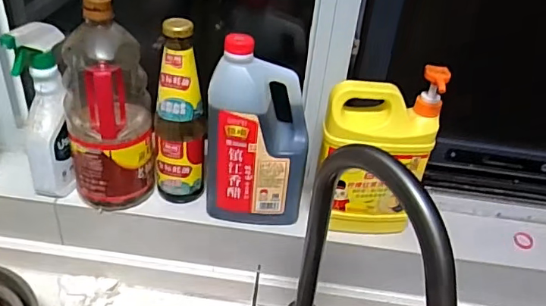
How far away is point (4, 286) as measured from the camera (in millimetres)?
627

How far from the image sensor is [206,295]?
2.443ft

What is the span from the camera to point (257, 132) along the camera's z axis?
2.008 feet

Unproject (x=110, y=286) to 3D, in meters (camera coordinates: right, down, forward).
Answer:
(-0.243, 0.200, 0.723)

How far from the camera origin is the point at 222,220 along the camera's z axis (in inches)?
27.78

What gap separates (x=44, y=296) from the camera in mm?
698

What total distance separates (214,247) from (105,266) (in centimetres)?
16.9

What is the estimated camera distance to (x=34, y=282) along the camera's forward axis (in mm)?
703

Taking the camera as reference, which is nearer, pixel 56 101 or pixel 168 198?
pixel 56 101

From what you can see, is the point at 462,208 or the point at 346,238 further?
the point at 462,208

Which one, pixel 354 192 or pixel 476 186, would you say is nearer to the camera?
pixel 354 192

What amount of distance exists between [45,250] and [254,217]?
0.330 metres

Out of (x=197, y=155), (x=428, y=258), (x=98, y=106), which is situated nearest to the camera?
(x=428, y=258)

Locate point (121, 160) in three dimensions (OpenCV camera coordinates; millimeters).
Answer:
(-201, 10, 643)

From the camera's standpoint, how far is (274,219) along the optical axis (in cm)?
69.3

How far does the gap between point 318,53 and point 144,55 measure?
27.2 centimetres

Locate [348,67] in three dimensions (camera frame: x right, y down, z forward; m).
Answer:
(0.102, -0.116, 0.658)

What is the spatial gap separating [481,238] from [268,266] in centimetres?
33.0

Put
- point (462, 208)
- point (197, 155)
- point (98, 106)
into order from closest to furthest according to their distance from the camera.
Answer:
point (98, 106) → point (197, 155) → point (462, 208)

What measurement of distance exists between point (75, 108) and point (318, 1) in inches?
13.49

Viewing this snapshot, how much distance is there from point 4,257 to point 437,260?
0.655 m

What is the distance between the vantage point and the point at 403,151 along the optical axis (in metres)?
0.628

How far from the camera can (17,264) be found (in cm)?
73.7
